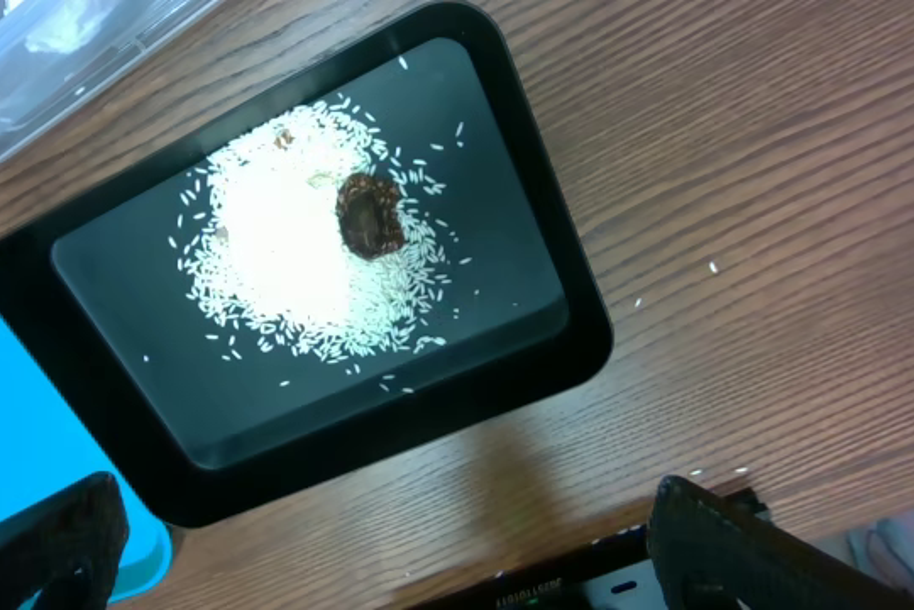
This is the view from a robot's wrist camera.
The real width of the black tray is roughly 28.0 centimetres.
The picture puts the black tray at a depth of 34.2 centimetres.
